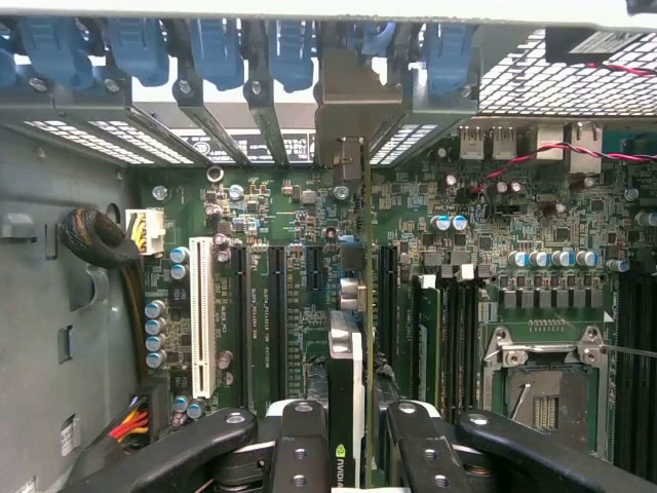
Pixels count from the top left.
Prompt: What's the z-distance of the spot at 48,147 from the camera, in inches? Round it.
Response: Approximately 6in.

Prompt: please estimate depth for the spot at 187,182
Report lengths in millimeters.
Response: Approximately 222mm.

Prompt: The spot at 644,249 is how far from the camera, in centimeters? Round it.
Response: Approximately 24cm.

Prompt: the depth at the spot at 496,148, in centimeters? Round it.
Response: Approximately 21cm.

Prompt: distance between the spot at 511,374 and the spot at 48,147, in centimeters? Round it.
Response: Approximately 25cm.

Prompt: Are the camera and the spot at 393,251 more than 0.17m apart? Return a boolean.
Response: True

